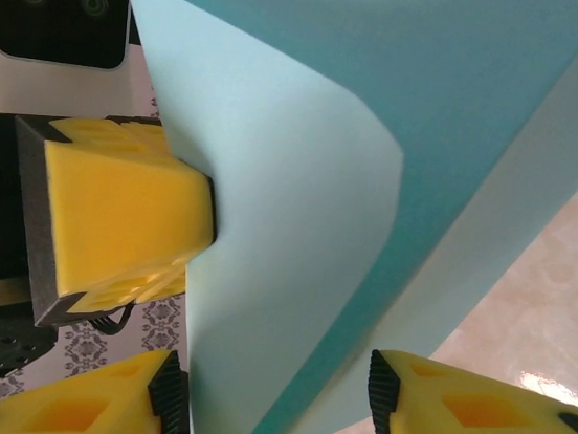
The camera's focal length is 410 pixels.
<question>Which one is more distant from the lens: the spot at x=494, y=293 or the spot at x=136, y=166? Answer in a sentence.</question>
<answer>Between the spot at x=494, y=293 and the spot at x=136, y=166, the more distant from the lens is the spot at x=494, y=293.</answer>
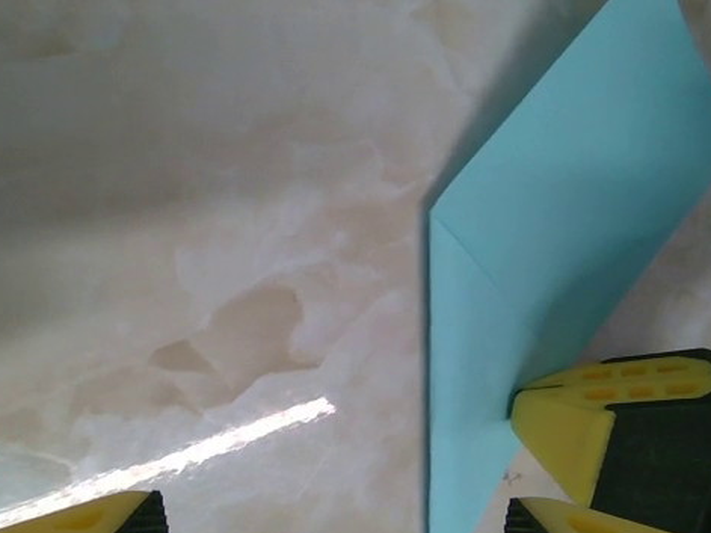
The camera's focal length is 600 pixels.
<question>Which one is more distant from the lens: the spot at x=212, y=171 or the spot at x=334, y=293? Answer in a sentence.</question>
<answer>Between the spot at x=212, y=171 and the spot at x=334, y=293, the more distant from the lens is the spot at x=334, y=293.</answer>
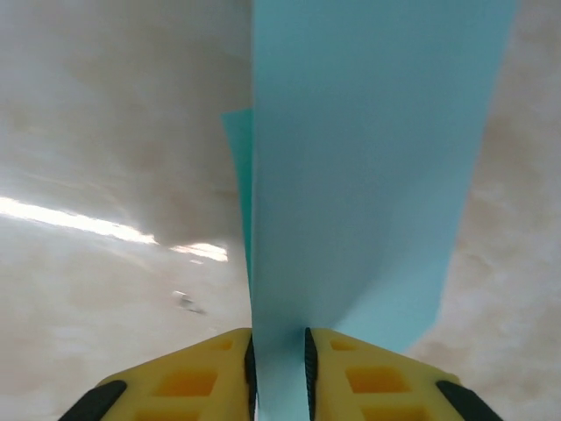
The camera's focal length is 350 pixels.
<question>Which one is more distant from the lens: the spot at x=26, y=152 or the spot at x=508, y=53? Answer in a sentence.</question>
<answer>Between the spot at x=26, y=152 and the spot at x=508, y=53, the more distant from the lens is the spot at x=508, y=53.</answer>
